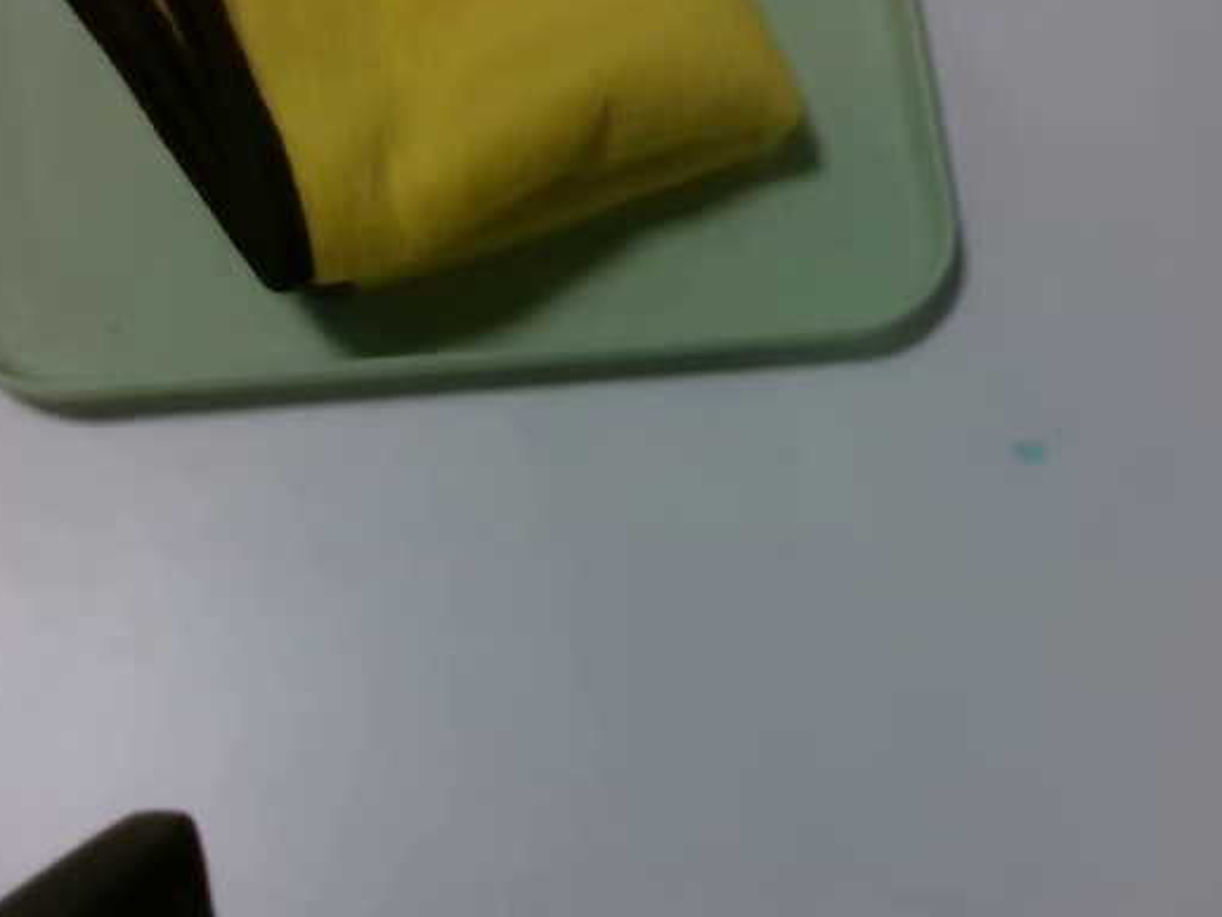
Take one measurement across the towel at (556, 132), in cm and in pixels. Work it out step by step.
Physical size ≈ 15.6 cm
Opposite edges: (159, 132), (790, 132)
Apparent size = 790 − 159 = 631 px
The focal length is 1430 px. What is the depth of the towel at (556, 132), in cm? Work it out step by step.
Depth = focal length × physical size ÷ apparent size = 1430 × 15.6 ÷ 631 = 35.4 cm
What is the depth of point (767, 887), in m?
0.353
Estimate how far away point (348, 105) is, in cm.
33.6
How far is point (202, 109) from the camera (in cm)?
33.8
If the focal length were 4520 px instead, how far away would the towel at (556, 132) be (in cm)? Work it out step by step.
Depth = focal length × physical size ÷ apparent size = 4520 × 15.6 ÷ 631 = 111.7 cm
